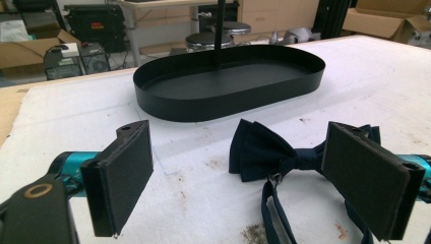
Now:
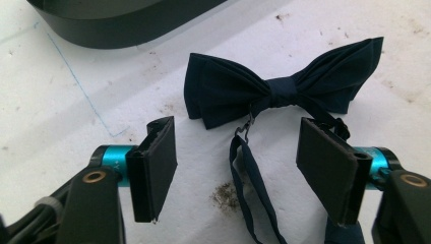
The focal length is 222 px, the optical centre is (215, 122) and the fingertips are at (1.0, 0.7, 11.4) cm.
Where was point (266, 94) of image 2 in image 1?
[293, 155]
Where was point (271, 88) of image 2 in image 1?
[297, 152]
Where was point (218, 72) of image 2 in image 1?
[259, 133]
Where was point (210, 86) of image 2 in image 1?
[251, 144]
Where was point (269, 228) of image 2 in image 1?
out of view
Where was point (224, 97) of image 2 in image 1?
[260, 154]
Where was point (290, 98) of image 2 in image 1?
[312, 161]
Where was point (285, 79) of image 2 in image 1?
[307, 149]
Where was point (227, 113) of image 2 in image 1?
[260, 170]
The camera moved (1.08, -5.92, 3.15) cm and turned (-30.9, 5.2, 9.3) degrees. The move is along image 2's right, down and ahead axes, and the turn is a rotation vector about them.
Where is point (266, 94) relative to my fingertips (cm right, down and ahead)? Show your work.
In image 1: (293, 155)
Lens distortion: small
Corrected for the turn = (293, 155) rotated by (30.9, -5.2, -9.3) degrees = (270, 19)
Shift in y = 19 - 94 = -75 px
Pixels from centre = 19 - 122 = -103 px
Depth = (focal length · move down - pixels from centre · move ahead) / shift = (222 · (-5.92) - (-103) · 3.15) / (-75) = (-1314.24 - (-324.45)) / (-75) = -989.79 / (-75) = 13.2 cm
Right of the camera = (x - centre x) · depth / focal length = (266 - 215) · 13.2 / 222 = 3.0 cm
Down from the camera = (y - centre y) · depth / focal length = (94 - 122) · 13.2 / 222 = -1.7 cm
Offset = (right, down, depth) - fingertips = (3.0, -1.7, 13.2) - (1.0, 0.7, 11.4) = (2.0, -2.4, 1.8) cm
Would closing now pinch that exact spot? no
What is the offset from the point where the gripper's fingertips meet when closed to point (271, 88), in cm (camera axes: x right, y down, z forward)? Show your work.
In image 1: (297, 152)
Lens distortion: small
Corrected for the turn = (297, 152) rotated by (30.9, -5.2, -9.3) degrees = (275, 15)
Shift in y = 15 - 88 = -73 px
Pixels from centre = 15 - 122 = -107 px
Depth = (focal length · move down - pixels from centre · move ahead) / shift = (222 · (-5.92) - (-107) · 3.15) / (-73) = (-1314.24 - (-337.05)) / (-73) = -977.19 / (-73) = 13.4 cm
Right of the camera = (x - centre x) · depth / focal length = (271 - 215) · 13.4 / 222 = 3.4 cm
Down from the camera = (y - centre y) · depth / focal length = (88 - 122) · 13.4 / 222 = -2.1 cm
Offset = (right, down, depth) - fingertips = (3.4, -2.1, 13.4) - (1.0, 0.7, 11.4) = (2.4, -2.8, 2.0) cm
Would closing now pinch that exact spot? no
